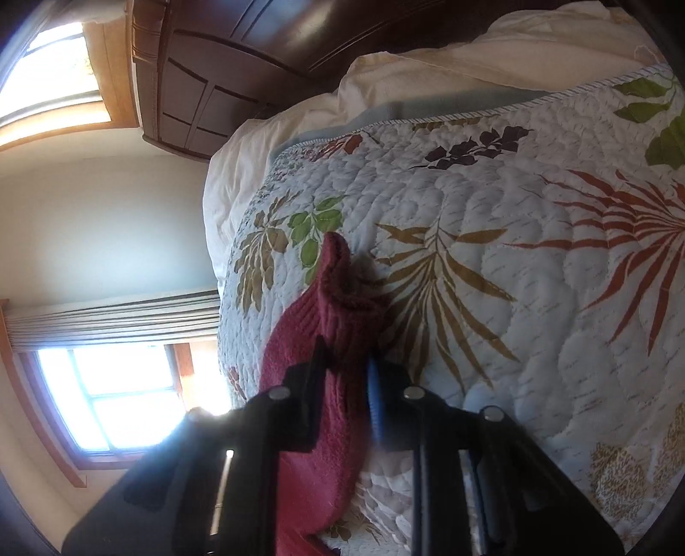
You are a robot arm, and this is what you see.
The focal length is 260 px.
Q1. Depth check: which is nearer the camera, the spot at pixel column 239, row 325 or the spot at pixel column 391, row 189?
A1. Of the spot at pixel column 239, row 325 and the spot at pixel column 391, row 189, the camera is closer to the spot at pixel column 391, row 189.

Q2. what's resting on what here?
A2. A red knitted garment is lying on the leaf-patterned quilt.

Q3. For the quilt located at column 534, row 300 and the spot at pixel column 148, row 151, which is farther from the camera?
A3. Out of the quilt located at column 534, row 300 and the spot at pixel column 148, row 151, the one further from the camera is the spot at pixel column 148, row 151.

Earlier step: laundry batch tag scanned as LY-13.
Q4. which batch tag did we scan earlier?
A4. The laundry batch tag was LY-13.

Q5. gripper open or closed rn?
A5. It's partly closed, with red knit fabric between the fingers.

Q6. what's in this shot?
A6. A sideways view of a bedroom where a black gripper is at a red knitted garment on a leaf-patterned quilt, with dark wood furniture and bright windows behind.

